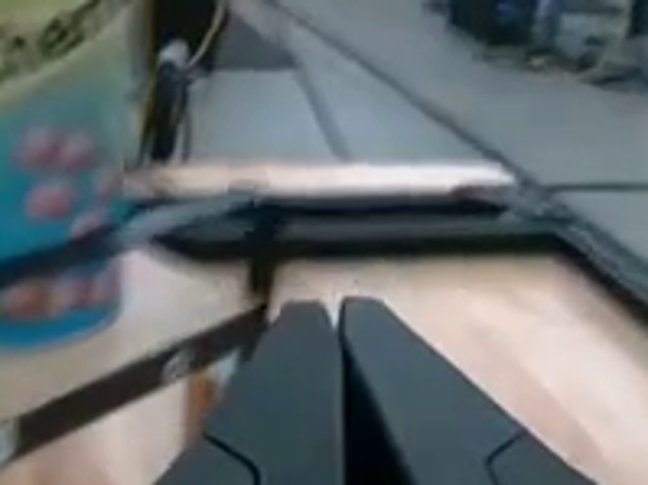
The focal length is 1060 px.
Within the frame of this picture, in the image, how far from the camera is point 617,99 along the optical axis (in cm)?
456.4

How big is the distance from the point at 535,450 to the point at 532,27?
5070 mm

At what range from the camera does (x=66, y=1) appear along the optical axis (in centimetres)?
22.4

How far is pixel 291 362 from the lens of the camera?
0.089 metres

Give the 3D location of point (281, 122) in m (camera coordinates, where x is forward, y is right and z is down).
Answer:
(3.604, -0.151, -0.418)

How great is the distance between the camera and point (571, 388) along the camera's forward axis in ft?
1.884

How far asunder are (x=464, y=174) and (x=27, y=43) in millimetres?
638

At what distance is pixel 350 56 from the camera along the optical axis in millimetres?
4570

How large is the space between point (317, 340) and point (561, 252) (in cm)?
65.4

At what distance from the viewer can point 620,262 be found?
0.697m

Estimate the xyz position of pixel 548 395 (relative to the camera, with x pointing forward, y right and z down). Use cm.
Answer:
(56.5, 11.5, 7.8)

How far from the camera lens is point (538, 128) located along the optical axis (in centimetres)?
405.2

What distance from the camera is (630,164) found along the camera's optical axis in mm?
3771

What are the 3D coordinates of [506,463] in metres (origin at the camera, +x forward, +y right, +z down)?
(0.072, 0.012, 0.015)

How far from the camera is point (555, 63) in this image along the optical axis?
5.026 m

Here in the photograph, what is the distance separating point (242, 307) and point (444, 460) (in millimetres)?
218

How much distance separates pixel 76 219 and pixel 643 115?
438.8 cm
